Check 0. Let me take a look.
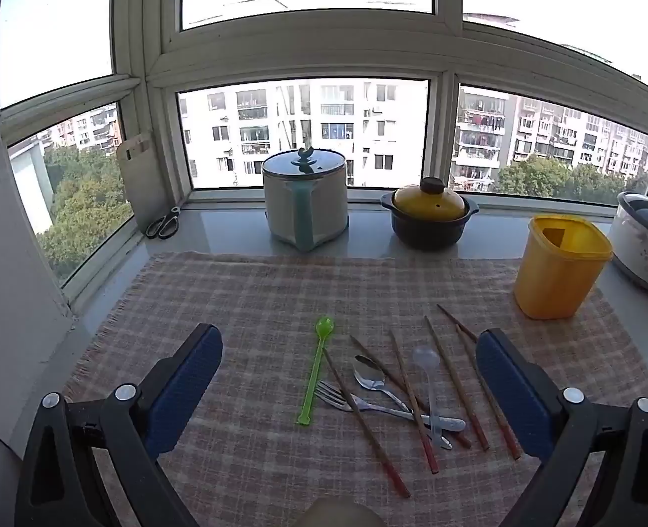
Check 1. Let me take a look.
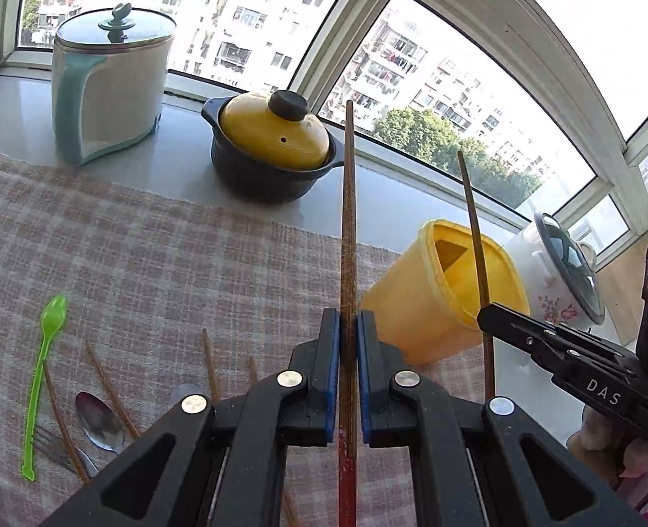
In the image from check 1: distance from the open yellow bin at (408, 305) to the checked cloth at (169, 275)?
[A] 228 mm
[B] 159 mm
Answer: [A]
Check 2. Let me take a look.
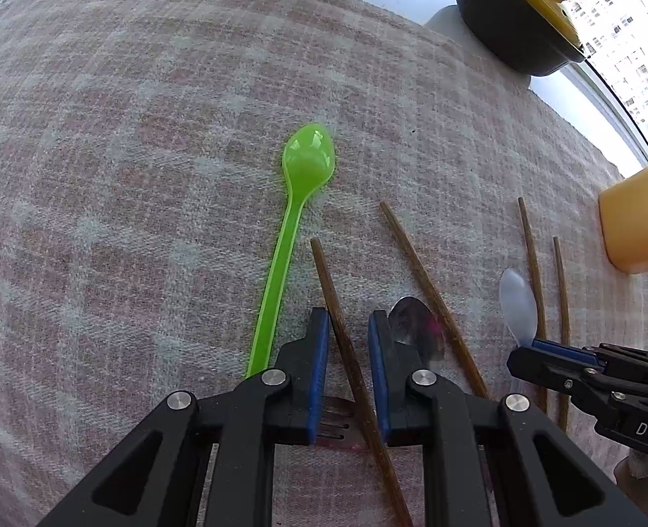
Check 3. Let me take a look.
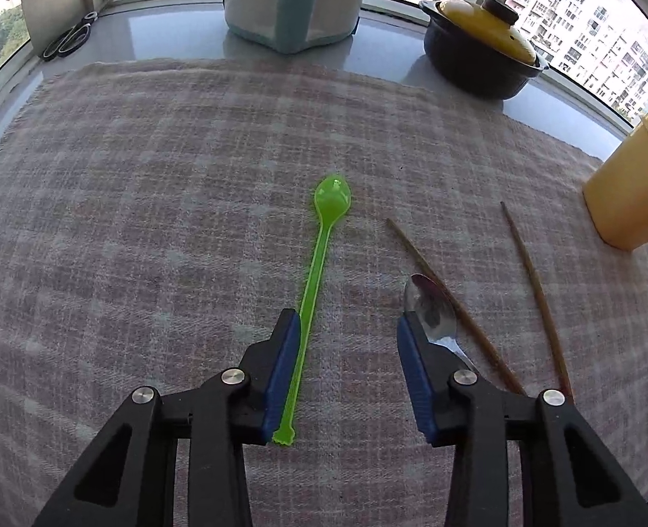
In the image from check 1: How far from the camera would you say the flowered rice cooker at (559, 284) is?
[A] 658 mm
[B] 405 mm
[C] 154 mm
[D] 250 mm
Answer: [B]
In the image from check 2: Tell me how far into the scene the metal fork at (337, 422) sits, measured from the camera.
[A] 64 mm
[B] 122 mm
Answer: [B]
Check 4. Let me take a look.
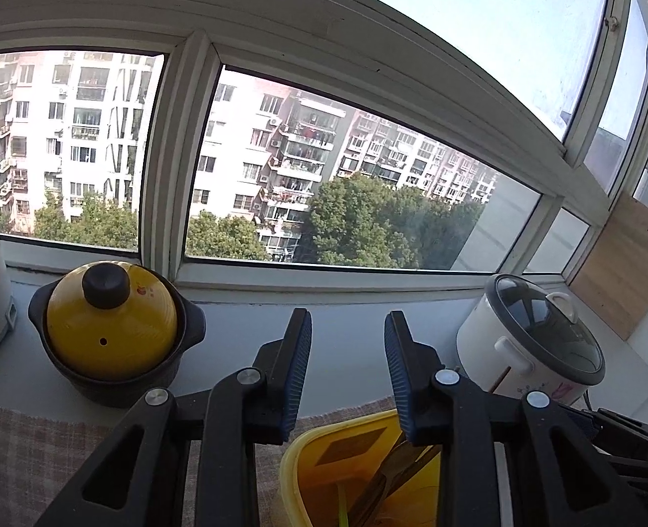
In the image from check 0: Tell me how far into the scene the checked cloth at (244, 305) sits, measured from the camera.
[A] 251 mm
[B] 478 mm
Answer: [B]
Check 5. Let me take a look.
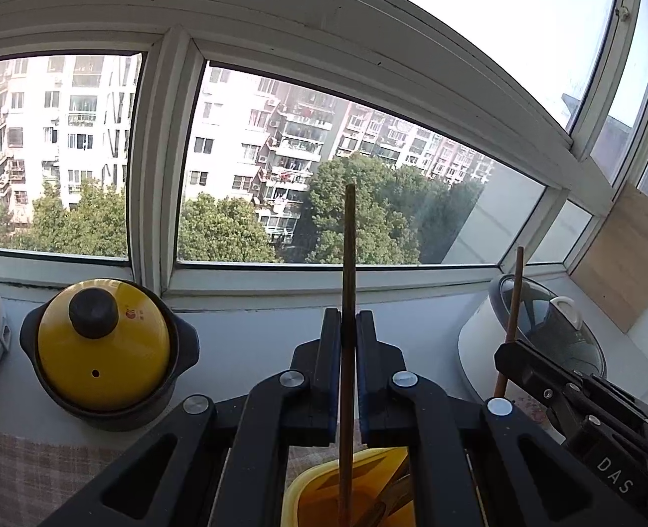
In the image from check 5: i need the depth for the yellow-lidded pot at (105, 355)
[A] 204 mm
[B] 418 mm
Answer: [A]
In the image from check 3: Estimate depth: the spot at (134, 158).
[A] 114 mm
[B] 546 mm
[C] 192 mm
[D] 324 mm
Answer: [C]
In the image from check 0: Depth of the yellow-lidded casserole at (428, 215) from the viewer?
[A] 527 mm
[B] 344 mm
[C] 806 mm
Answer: [A]
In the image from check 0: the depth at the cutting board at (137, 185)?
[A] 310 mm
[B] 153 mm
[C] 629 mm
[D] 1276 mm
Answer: [C]
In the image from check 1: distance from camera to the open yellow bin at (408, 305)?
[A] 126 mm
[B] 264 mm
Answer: [B]
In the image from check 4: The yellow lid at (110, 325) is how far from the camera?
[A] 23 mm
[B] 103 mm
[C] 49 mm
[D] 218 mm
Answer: [D]
